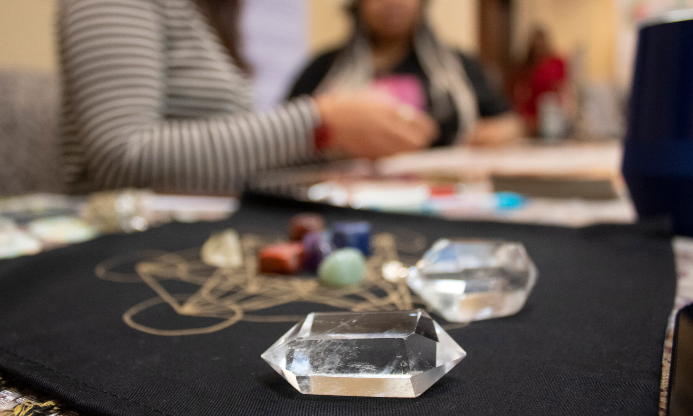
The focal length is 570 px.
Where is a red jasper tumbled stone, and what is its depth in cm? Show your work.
Pixel: (282, 258)
Edge pixels: (260, 262), (302, 255)
Size in the image = sqrt((302 - 260)^2 + (262 - 255)^2) = 43 px
True size: about 2.0 cm
Depth = focal length * true size / size in the image = 570 * 2.0 / 43 = 26.5 cm
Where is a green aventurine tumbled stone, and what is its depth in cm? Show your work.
Pixel: (343, 268)
Edge pixels: (318, 275), (365, 260)
Size in the image = sqrt((365 - 318)^2 + (275 - 260)^2) = 49 px
True size: about 2.2 cm
Depth = focal length * true size / size in the image = 570 * 2.2 / 49 = 25.6 cm
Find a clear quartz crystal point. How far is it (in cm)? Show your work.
Pixel: (364, 354)
Edge pixels: (262, 356), (464, 351)
Size in the image = sqrt((464 - 262)^2 + (356 - 351)^2) = 202 px
True size: about 5.9 cm
Depth = focal length * true size / size in the image = 570 * 5.9 / 202 = 16.6 cm
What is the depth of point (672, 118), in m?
0.29
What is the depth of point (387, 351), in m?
0.16
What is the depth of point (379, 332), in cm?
16.7
